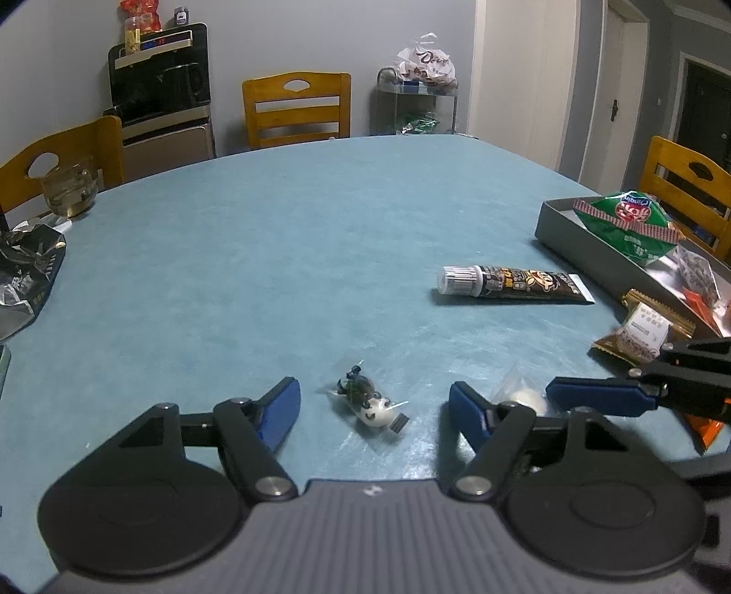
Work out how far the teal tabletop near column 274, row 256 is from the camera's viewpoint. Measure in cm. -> 27.0
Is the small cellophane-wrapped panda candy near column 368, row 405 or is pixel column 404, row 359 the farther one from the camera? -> pixel column 404, row 359
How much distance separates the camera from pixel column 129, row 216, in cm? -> 35.8
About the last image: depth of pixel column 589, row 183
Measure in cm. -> 263.7
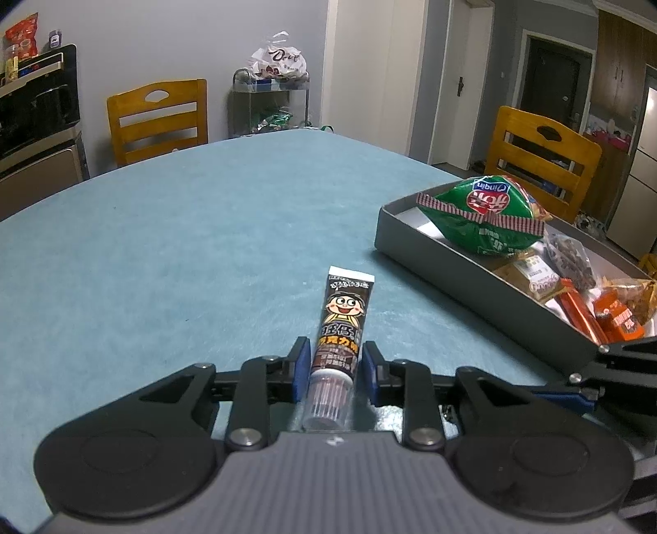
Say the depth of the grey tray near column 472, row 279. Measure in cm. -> 18.7
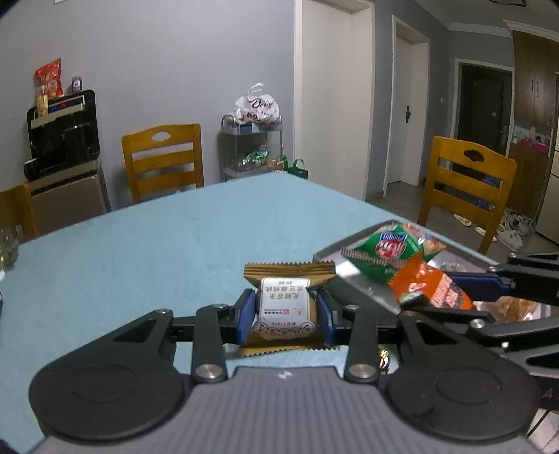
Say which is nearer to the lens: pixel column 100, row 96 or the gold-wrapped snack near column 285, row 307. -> gold-wrapped snack near column 285, row 307
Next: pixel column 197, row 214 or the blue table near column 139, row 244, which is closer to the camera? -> blue table near column 139, row 244
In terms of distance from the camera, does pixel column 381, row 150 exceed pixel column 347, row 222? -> yep
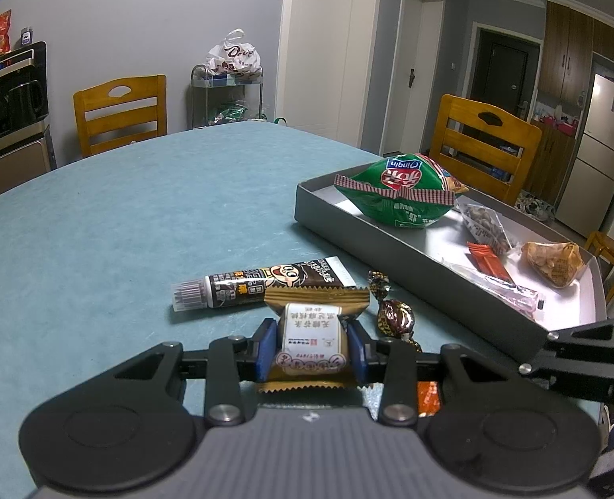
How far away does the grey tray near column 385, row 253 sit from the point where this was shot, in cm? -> 21.5
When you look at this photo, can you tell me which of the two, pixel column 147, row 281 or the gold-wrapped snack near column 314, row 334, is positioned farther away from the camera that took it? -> pixel column 147, row 281
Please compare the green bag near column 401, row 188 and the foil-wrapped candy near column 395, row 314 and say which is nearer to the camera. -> foil-wrapped candy
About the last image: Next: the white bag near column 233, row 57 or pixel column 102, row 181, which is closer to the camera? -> pixel column 102, row 181
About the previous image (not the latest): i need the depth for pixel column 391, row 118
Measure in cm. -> 235.9
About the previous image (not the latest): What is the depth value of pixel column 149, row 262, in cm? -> 36.5
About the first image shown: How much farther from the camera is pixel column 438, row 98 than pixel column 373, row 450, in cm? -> 123.8
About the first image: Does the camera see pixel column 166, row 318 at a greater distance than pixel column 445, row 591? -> yep
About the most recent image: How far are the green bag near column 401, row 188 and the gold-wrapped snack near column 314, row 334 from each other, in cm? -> 17.0
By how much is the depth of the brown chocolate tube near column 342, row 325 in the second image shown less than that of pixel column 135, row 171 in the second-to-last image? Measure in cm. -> 98.5
